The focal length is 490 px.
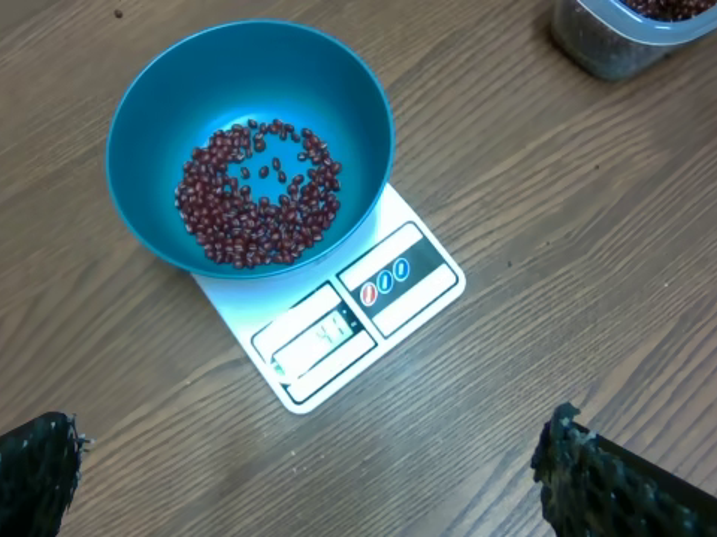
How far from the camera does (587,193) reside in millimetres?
383

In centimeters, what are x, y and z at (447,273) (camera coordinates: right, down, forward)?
(6.1, 0.4, 34.4)

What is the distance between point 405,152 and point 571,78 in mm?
153

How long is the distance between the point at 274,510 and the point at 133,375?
0.446 ft

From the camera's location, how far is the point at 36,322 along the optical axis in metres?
0.34

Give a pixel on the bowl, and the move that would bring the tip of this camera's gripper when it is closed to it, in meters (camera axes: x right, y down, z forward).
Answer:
[150, 136], offset (-0.126, -0.120, 0.209)

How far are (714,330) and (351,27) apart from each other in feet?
1.19

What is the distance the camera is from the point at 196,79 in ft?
1.03

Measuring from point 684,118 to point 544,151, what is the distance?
0.377 feet

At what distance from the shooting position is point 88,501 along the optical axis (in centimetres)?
30.8

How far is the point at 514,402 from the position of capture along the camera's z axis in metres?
0.34

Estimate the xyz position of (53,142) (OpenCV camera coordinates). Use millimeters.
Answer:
(-259, -107, 387)

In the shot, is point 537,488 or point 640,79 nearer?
point 537,488

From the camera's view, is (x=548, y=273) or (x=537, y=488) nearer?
(x=537, y=488)

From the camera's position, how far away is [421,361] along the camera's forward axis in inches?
13.50

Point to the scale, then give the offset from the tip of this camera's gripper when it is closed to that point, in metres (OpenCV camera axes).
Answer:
[357,319], offset (0.008, 0.001, 0.238)

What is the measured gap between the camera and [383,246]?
13.54 inches

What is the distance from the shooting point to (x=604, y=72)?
39.3 cm

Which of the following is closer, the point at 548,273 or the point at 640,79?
the point at 548,273
